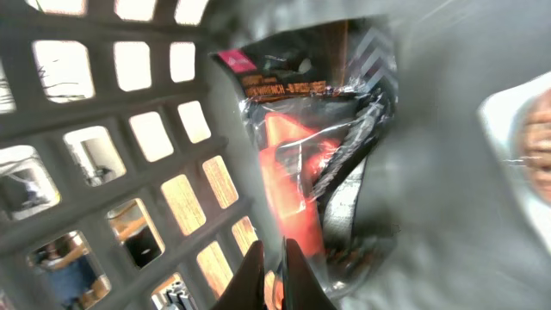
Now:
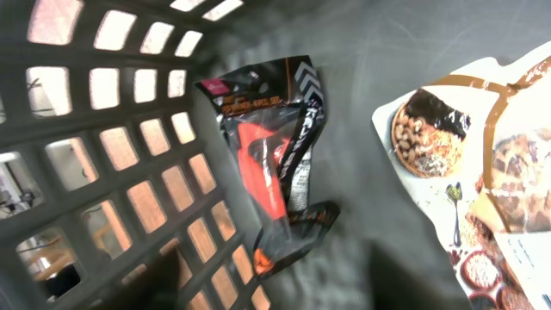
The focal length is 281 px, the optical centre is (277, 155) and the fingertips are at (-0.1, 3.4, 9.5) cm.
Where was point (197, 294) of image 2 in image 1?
out of view
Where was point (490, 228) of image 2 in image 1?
out of view
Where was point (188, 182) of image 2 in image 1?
[199, 194]
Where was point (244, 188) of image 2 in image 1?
[270, 205]
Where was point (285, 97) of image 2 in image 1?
[335, 83]
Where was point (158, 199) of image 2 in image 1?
[155, 220]
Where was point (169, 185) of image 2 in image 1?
[171, 200]
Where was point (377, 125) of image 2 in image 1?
[492, 121]
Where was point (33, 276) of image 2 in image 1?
out of view
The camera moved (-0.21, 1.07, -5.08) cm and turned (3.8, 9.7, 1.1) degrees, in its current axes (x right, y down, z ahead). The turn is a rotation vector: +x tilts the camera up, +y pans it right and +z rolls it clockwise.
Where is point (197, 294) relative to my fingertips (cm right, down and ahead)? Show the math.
In image 1: out of view, so can't triangulate
Estimated depth ≈ 15.8 cm
Right of the camera = (x - centre x) * depth / focal length = (197 - 277) * 15.8 / 281 = -4.5 cm
Down from the camera = (y - centre y) * depth / focal length = (294 - 155) * 15.8 / 281 = 7.8 cm
From the fingertips = (right, down, depth) - fingertips = (-4.5, 7.8, 15.8) - (-0.1, 3.4, 9.5) = (-4.4, 4.4, 6.3) cm
Between the fingers? no
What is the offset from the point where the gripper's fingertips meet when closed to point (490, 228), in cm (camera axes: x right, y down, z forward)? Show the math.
In image 1: out of view, so can't triangulate
Estimated depth ≈ 13.4 cm
Right of the camera = (x - centre x) * depth / focal length = (490 - 277) * 13.4 / 281 = 10.2 cm
Down from the camera = (y - centre y) * depth / focal length = (228 - 155) * 13.4 / 281 = 3.5 cm
From the fingertips = (right, down, depth) - fingertips = (10.2, 3.5, 13.4) - (-0.1, 3.4, 9.5) = (10.3, 0.1, 3.9) cm
Between the fingers? no
